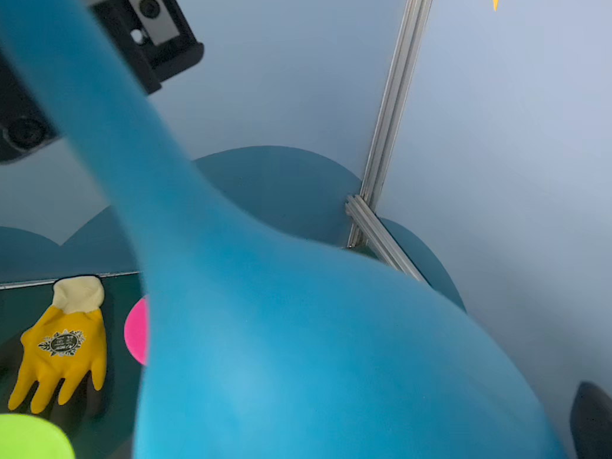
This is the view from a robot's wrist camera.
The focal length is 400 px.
| farther target (point (x=463, y=80), point (x=221, y=157)) | Point (x=221, y=157). |
| camera depth of point (x=122, y=454) | 8.5 centimetres. |
| shallower of point (x=357, y=158) and point (x=454, y=191) | Point (x=454, y=191). |
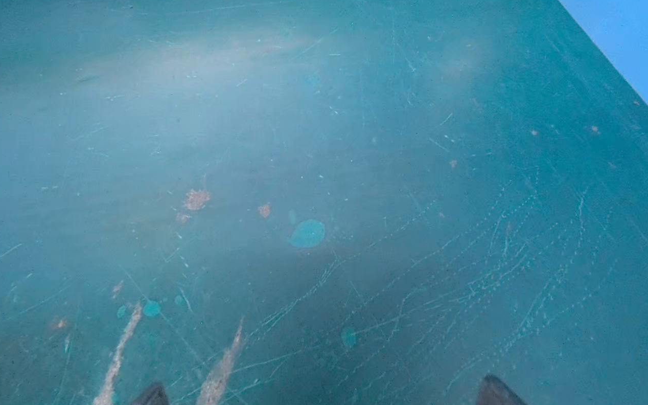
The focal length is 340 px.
| farther target (point (x=468, y=68), point (x=624, y=312)) | Point (x=468, y=68). |
| camera depth of point (x=110, y=376) | 15.8 centimetres. |
